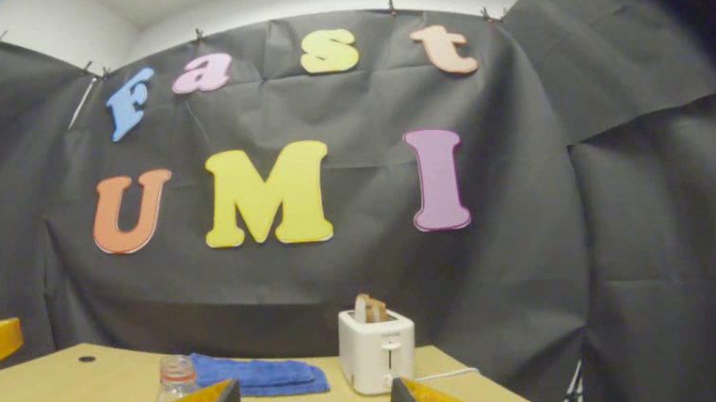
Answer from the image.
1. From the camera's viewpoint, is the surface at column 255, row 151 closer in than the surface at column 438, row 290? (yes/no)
no
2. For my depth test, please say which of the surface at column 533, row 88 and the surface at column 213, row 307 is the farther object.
the surface at column 533, row 88
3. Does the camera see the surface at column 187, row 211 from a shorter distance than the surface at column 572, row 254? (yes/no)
no
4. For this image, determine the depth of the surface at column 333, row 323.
about 74.0 centimeters
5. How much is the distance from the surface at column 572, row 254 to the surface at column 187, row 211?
about 115.9 centimeters
